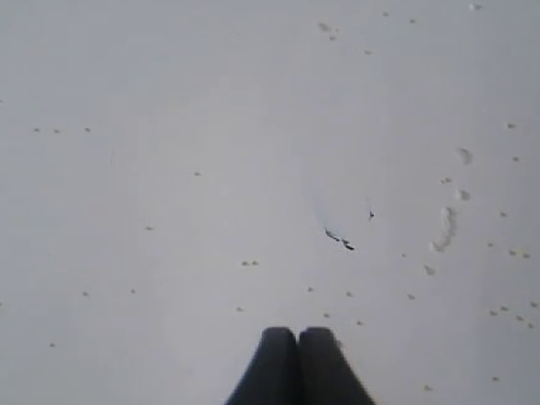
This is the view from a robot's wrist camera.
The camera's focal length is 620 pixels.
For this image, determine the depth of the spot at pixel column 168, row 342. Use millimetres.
273 millimetres.
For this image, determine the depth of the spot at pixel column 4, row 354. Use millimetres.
292 millimetres.
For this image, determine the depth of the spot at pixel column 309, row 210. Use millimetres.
260 millimetres.
